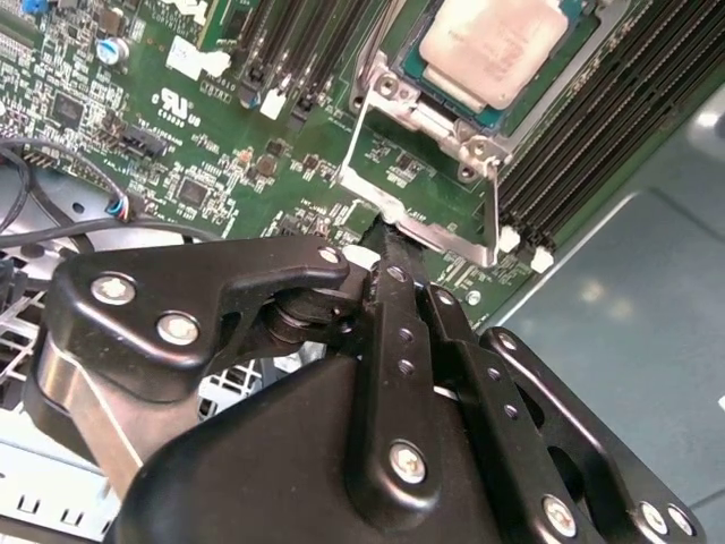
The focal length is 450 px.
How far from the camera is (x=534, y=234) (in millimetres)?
200

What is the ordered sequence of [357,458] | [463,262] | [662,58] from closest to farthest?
[357,458]
[662,58]
[463,262]

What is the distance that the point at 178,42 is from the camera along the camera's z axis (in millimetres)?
171

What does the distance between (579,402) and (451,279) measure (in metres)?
0.127

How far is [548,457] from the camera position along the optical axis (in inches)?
3.03

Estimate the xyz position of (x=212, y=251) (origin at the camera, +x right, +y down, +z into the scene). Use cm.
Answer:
(-3.0, -0.4, 9.1)

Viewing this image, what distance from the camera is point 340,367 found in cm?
8.3

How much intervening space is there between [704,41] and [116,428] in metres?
0.222

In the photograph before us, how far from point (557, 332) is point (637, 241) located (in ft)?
0.163

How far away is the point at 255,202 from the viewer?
0.207 metres

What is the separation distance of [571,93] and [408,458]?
0.171m

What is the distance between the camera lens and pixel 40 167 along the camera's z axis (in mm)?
212

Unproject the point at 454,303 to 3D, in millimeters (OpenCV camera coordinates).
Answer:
(27, 9, 129)

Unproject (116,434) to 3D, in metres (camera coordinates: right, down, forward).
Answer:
(-0.033, 0.022, 0.060)

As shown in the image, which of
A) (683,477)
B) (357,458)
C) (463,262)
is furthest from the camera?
(463,262)

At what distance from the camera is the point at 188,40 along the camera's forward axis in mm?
170

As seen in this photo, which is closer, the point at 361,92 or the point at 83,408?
the point at 83,408

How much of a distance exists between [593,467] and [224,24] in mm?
162

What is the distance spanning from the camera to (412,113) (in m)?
0.178

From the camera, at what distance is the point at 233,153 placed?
195 millimetres

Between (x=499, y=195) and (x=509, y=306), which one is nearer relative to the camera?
(x=499, y=195)

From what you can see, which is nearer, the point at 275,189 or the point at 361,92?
the point at 361,92

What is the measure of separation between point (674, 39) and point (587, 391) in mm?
136
